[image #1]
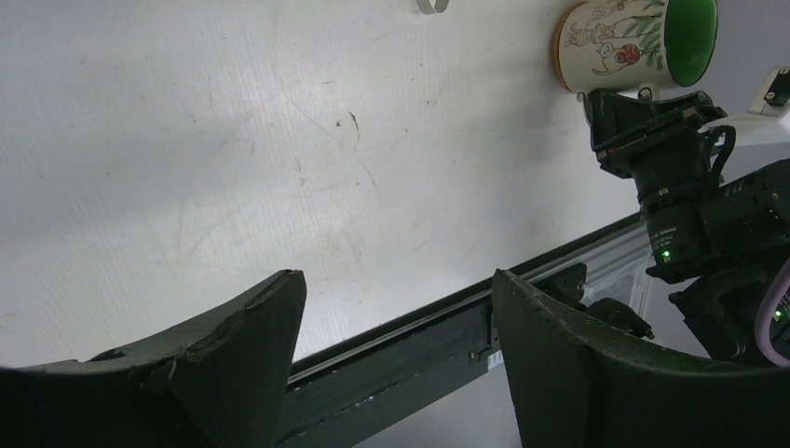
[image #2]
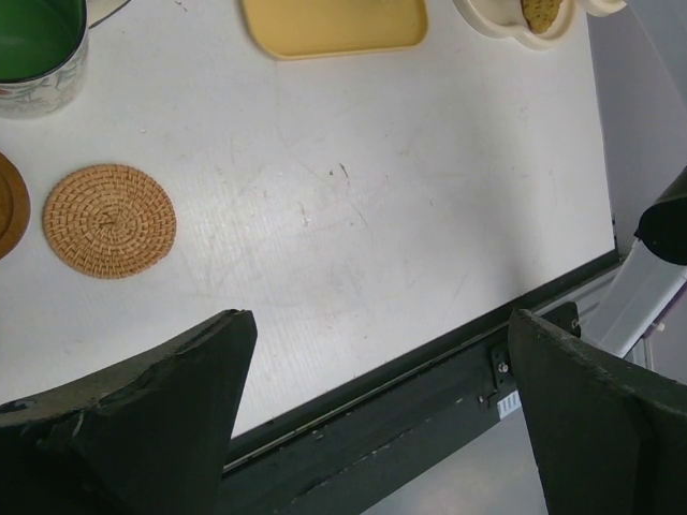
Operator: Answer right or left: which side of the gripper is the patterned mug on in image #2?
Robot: left
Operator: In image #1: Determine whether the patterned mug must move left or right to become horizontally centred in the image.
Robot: left
